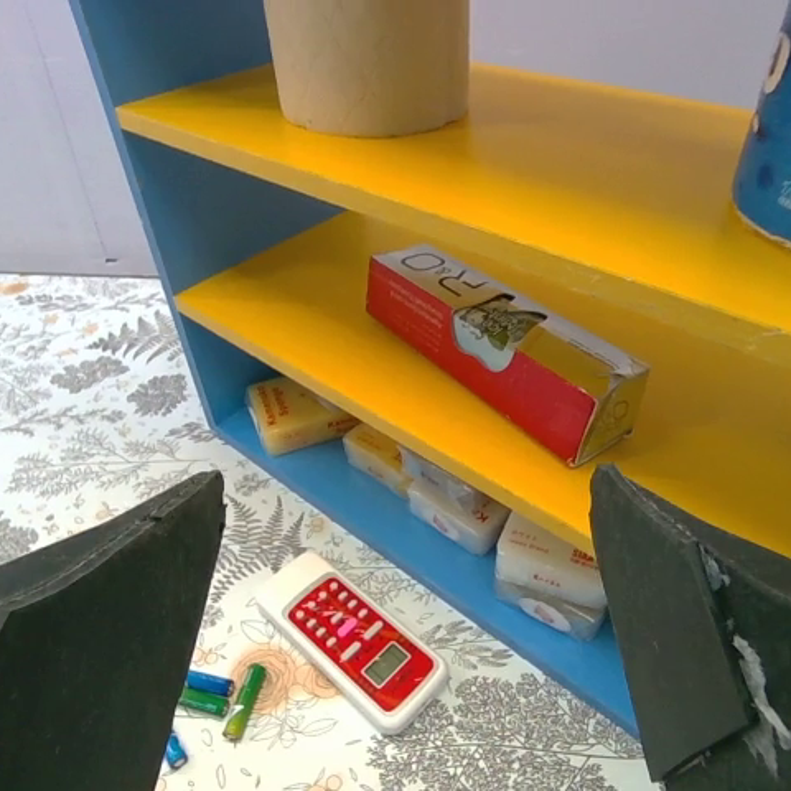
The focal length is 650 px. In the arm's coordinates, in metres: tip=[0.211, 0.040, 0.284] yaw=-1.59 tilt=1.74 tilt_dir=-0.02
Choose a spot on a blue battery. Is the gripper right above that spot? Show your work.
Blue battery: at (205, 683)
Spot straight below the gripper: below the image
Offset right in the image ≈ -0.138 m
Offset up in the image ≈ 0.083 m
Image right, in the arm's axes = (cos(yaw), sin(yaw)) = (cos(-1.59), sin(-1.59)) = (-0.019, -1.000)
Image up, in the arm's axes = (-sin(yaw), cos(yaw)) = (1.000, -0.019)
Move = offset right · image right + offset up · image up = -0.138 · (-0.019, -1.000) + 0.083 · (1.000, -0.019) = (0.086, 0.136) m
New position = tip + move = (0.211, 0.040) + (0.086, 0.136) = (0.297, 0.176) m
Distance to move = √(0.086² + 0.136²) = 0.161 m
Lined up (within 0.02 m)? 0.161 ≥ 0.02, so no
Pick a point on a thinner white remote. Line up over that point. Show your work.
Thinner white remote: at (388, 674)
Spot straight below the gripper: below the image
Offset right in the image ≈ -0.027 m
Offset up in the image ≈ 0.085 m
Image right, in the arm's axes = (cos(yaw), sin(yaw)) = (cos(-1.59), sin(-1.59)) = (-0.019, -1.000)
Image up, in the arm's axes = (-sin(yaw), cos(yaw)) = (1.000, -0.019)
Move = offset right · image right + offset up · image up = -0.027 · (-0.019, -1.000) + 0.085 · (1.000, -0.019) = (0.086, 0.025) m
New position = tip + move = (0.211, 0.040) + (0.086, 0.025) = (0.297, 0.065) m
Distance to move = √(0.086² + 0.025²) = 0.090 m
Lined up before moving (within 0.02 m)? 0.090 ≥ 0.02, so no
